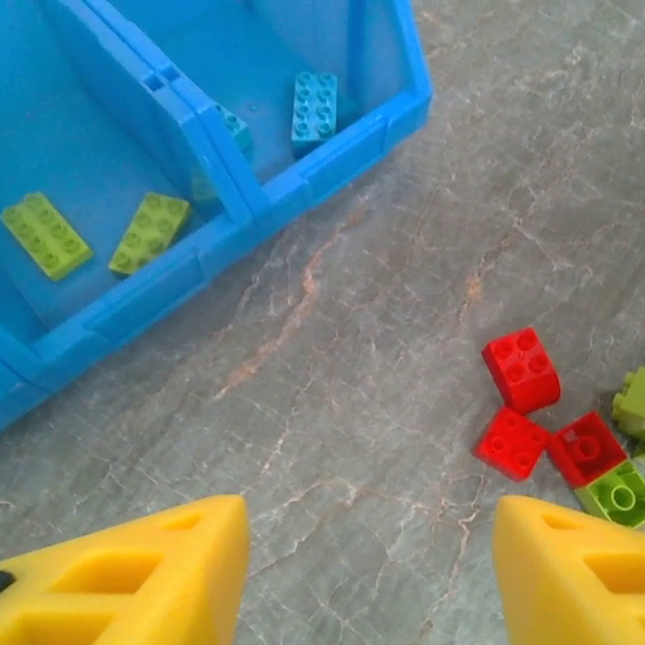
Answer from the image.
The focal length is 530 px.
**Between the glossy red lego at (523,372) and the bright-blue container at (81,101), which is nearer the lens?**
The glossy red lego.

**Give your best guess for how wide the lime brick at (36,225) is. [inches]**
Approx. 1.2 inches.

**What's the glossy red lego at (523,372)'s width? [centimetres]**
Approx. 3.5 centimetres.

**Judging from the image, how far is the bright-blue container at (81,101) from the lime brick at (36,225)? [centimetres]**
Approx. 11.8 centimetres.

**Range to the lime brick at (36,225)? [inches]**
Approx. 14.1 inches.

